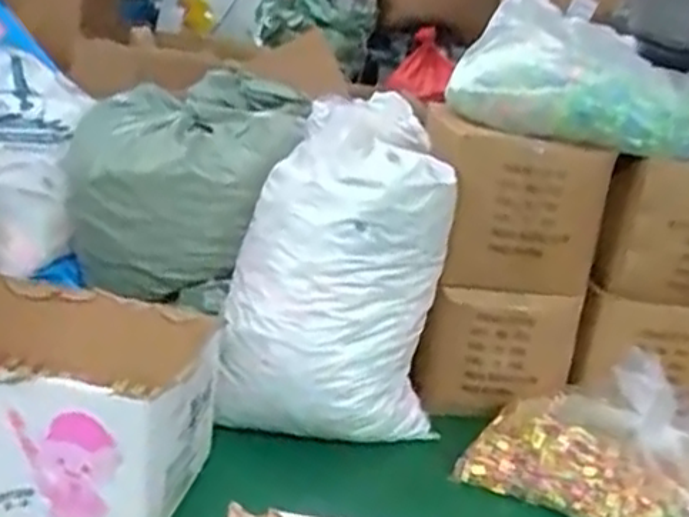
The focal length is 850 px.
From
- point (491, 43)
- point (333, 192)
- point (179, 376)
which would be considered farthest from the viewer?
point (491, 43)

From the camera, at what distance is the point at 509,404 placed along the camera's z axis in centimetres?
214.8

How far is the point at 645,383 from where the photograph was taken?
2.053 meters

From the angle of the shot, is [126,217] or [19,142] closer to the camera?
[126,217]

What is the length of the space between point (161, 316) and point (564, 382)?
1.051m

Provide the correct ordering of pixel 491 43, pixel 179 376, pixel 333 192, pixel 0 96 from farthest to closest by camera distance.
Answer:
1. pixel 0 96
2. pixel 491 43
3. pixel 333 192
4. pixel 179 376

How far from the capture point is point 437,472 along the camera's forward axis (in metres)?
1.956

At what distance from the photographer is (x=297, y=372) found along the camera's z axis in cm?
175.8

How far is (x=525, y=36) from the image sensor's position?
1.895m

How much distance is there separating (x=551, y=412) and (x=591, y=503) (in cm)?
36.2

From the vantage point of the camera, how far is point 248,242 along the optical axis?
1791 millimetres

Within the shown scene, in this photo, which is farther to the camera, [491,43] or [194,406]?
[491,43]

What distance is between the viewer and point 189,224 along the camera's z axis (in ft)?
6.420

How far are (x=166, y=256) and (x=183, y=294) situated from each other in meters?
0.108

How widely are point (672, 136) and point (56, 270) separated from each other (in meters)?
1.544

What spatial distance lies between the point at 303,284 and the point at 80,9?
1.235 meters

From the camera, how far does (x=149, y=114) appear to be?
1924 millimetres

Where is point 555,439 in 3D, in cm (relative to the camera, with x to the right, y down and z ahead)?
(49.3, 42.1, 196.8)

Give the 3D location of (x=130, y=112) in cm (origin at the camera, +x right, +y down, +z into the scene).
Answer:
(-50.5, -34.5, 201.8)

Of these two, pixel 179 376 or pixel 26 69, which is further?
pixel 26 69

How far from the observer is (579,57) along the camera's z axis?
1844 mm

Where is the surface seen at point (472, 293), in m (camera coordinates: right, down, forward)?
(0.316, 0.086, 2.082)

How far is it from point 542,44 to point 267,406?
975mm
